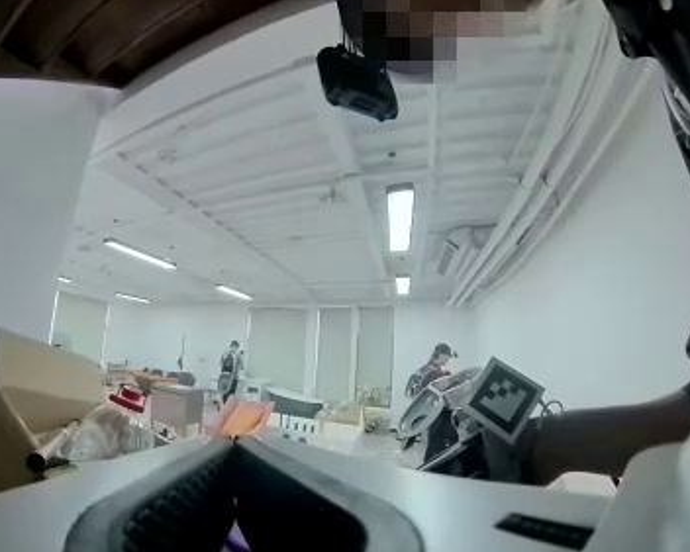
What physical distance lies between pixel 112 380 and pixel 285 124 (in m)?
5.714

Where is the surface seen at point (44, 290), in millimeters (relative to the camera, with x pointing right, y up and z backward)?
(-1216, -46, -800)

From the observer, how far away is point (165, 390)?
3746 mm

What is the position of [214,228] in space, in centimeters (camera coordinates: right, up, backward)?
(-140.6, 55.8, -304.2)

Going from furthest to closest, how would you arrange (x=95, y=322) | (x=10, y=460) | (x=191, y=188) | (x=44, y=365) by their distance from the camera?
(x=95, y=322), (x=191, y=188), (x=44, y=365), (x=10, y=460)

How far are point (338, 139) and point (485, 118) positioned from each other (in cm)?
97.1

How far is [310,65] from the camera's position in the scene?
44.98 inches

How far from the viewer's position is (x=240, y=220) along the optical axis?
3076 millimetres

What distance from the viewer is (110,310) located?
169.74 inches

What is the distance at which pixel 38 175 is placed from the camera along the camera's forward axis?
2.488 feet

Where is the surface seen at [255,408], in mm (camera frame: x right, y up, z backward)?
(-976, -1585, -3209)

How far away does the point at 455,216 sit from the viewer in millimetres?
3143

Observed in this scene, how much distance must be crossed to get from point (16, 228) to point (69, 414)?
2.662 feet

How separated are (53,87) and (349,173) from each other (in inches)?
71.27

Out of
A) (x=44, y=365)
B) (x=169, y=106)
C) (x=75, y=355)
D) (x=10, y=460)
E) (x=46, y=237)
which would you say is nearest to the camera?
(x=10, y=460)

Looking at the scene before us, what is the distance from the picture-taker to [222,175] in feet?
7.388

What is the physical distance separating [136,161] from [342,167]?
1.601 meters

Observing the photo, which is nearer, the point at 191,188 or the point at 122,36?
the point at 122,36

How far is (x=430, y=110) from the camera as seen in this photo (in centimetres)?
149.8

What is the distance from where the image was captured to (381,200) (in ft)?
8.681

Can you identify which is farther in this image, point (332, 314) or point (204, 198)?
point (332, 314)

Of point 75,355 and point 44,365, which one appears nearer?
point 44,365

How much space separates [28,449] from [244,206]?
2.699 m
